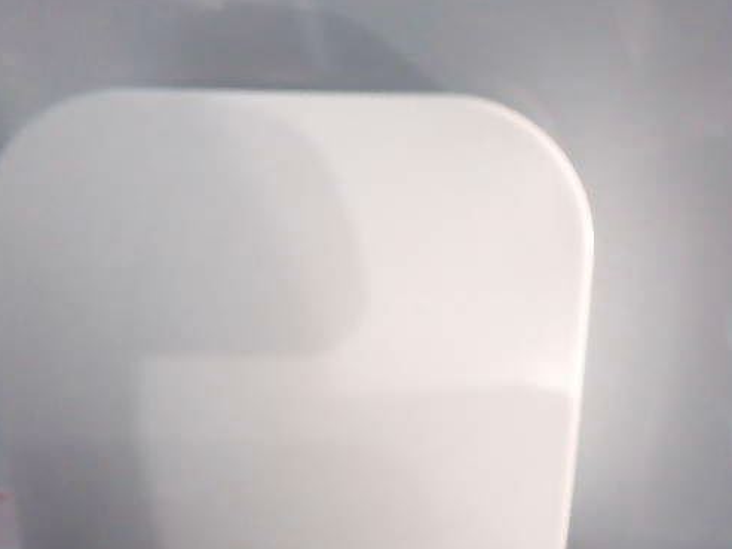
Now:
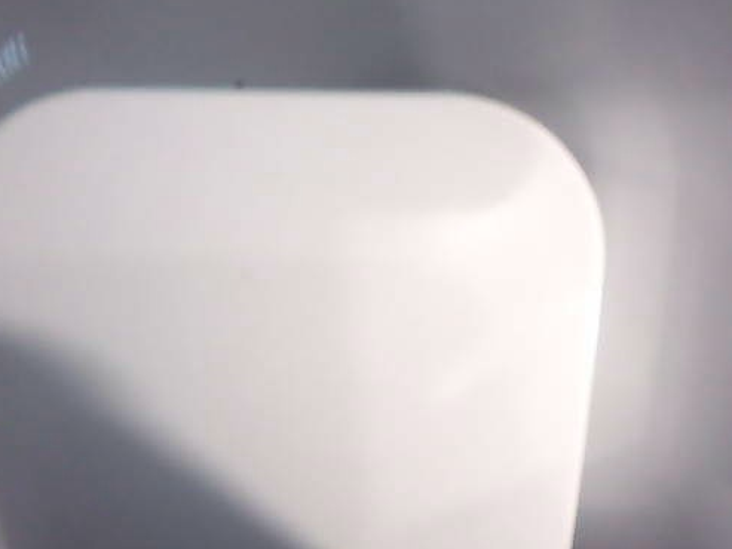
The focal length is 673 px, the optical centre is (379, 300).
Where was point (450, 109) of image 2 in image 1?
moved
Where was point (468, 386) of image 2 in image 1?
out of view
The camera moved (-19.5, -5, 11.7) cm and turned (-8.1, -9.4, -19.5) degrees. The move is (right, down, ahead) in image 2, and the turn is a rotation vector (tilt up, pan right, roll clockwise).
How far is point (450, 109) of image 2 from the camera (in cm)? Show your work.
Same point in image 1: it moved, so can't triangulate
Depth by eye ~ 6.5 cm
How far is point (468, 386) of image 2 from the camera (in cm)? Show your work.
Same point in image 1: out of view, so can't triangulate
Depth by eye ~ 7.0 cm
